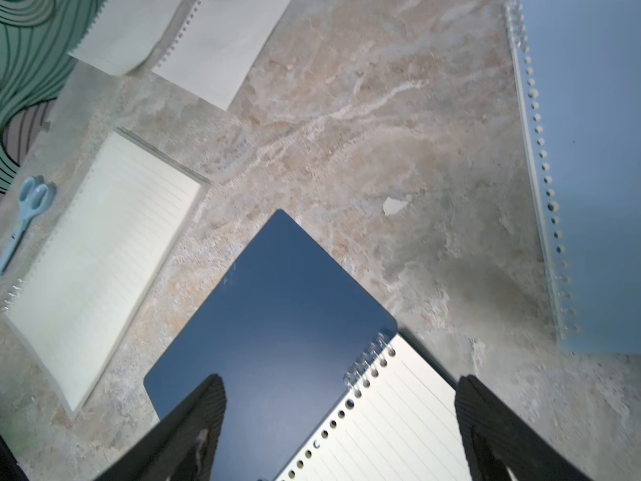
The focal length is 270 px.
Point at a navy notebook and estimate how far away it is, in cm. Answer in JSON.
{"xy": [279, 331], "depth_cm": 23.4}
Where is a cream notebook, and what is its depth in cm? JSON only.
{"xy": [95, 267], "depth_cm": 31.4}
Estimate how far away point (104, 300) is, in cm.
30.0
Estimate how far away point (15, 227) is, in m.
0.38
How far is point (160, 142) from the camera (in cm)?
33.1
